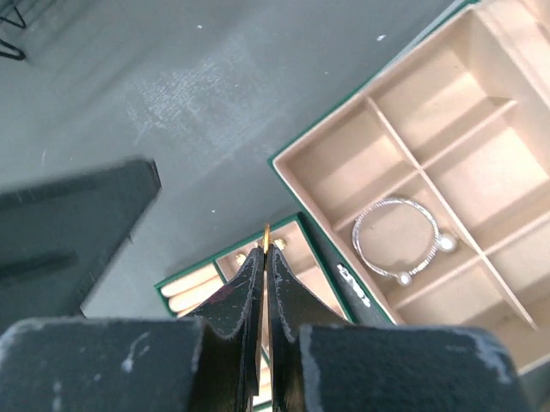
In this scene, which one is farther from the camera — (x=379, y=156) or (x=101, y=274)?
(x=379, y=156)

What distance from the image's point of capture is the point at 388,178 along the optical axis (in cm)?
28.3

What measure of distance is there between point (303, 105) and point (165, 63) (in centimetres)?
13.7

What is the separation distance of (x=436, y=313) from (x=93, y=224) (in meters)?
0.287

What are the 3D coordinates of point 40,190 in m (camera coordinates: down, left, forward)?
(-0.005, 0.069, 0.098)

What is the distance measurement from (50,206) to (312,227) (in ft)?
0.762

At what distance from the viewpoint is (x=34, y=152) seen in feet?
1.153

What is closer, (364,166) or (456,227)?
(456,227)

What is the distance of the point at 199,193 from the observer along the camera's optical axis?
324 mm

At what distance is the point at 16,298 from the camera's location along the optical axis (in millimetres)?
98

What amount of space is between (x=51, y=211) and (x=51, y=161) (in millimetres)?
305

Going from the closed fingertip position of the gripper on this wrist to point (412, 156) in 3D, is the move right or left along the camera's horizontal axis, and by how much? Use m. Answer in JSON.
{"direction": "right", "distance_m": 0.108}

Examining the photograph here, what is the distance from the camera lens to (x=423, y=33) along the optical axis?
27.3 cm

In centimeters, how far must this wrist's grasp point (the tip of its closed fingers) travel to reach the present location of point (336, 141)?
17.0

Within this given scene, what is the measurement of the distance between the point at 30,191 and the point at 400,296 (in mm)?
258

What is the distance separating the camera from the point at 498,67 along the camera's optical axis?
0.750 ft

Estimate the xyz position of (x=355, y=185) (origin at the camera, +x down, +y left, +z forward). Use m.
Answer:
(-0.020, -0.070, 0.292)

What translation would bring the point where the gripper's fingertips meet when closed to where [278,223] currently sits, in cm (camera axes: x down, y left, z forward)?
(-0.7, -0.7, 14.9)

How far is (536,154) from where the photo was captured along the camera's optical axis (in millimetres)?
259

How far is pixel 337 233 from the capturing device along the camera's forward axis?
284 mm

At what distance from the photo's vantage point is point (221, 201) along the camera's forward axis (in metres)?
0.321

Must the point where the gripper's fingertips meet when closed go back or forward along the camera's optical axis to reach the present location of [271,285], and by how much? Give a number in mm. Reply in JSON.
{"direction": "back", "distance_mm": 50}

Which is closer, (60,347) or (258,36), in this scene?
(60,347)

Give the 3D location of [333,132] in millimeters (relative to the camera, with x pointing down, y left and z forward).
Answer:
(-65, -50, 288)

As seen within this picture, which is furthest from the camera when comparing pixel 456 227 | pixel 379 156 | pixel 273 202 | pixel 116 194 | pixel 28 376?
pixel 273 202

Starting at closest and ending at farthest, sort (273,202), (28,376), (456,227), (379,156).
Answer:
(28,376), (456,227), (379,156), (273,202)

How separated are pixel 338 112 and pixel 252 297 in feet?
0.576
